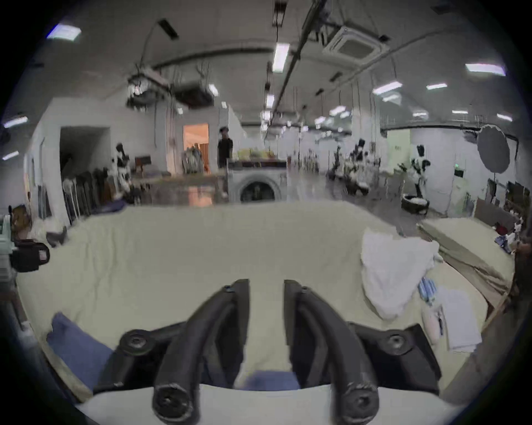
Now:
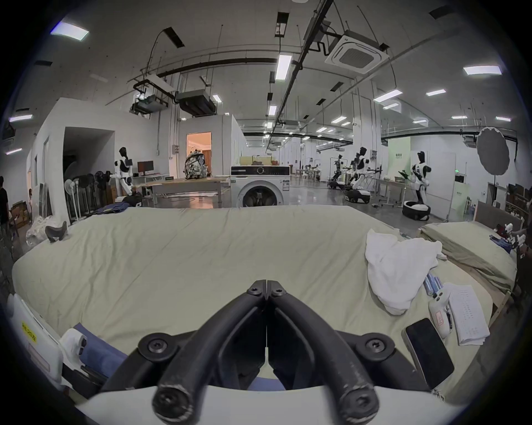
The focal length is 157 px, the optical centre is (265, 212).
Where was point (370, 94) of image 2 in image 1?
[369, 85]
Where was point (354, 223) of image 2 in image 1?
[351, 220]
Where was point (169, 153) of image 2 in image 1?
[167, 147]
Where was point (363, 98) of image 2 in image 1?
[362, 89]
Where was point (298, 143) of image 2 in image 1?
[297, 134]
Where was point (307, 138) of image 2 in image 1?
[306, 128]
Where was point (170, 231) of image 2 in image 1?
[168, 231]
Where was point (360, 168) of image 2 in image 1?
[359, 160]
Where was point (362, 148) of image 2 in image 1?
[361, 140]
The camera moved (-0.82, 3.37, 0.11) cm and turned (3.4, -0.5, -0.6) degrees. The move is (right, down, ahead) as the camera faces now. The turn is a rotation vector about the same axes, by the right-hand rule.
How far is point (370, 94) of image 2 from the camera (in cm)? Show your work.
Same point in image 1: (369, 85)
Lens distortion: too large to triangulate
Depth ≈ 453.2 cm
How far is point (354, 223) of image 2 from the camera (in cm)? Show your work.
Same point in image 1: (351, 220)
Lens distortion: too large to triangulate
Depth ≈ 71.5 cm
